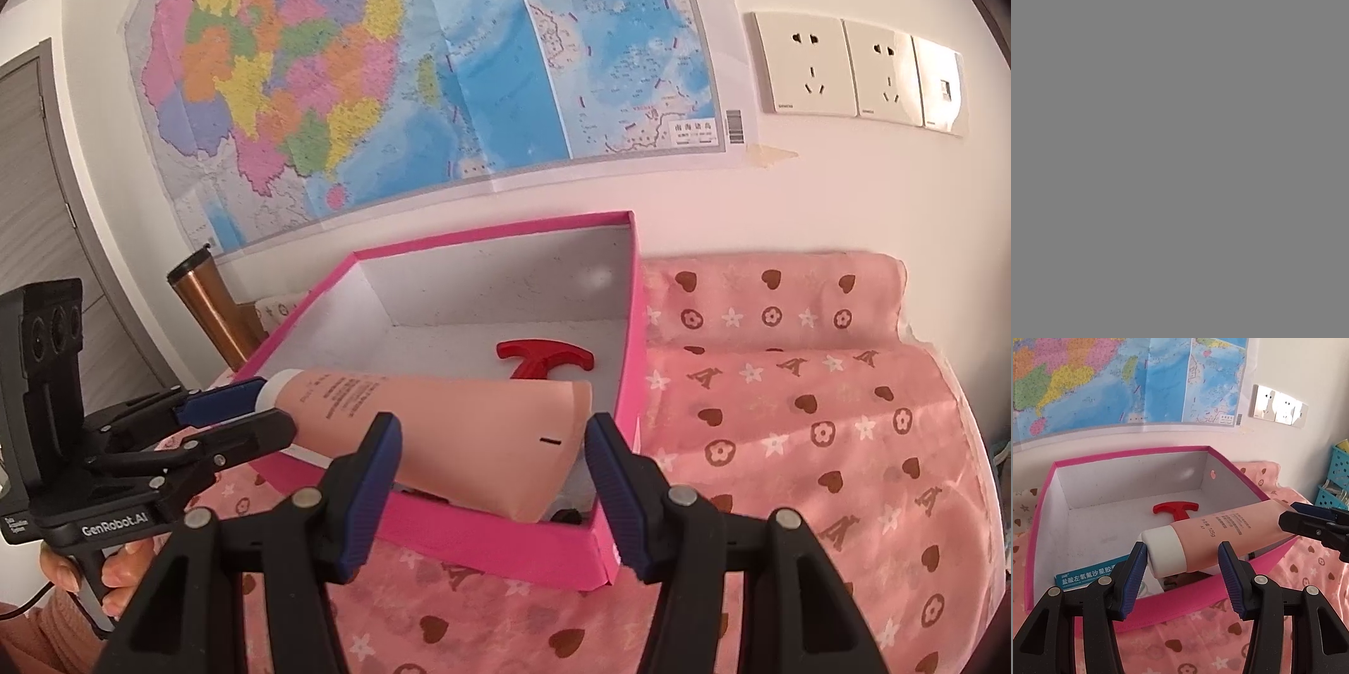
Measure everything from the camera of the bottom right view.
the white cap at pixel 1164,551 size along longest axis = 4cm
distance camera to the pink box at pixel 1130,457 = 29cm
